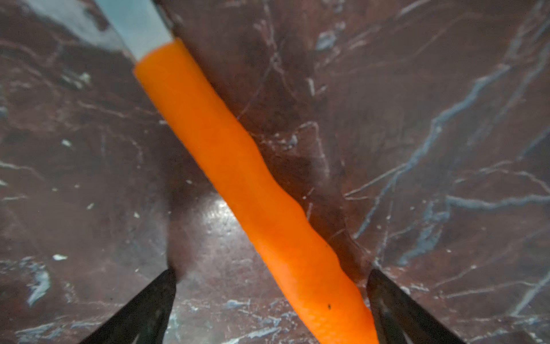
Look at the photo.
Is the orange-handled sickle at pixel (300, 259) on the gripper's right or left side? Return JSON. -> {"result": "right"}
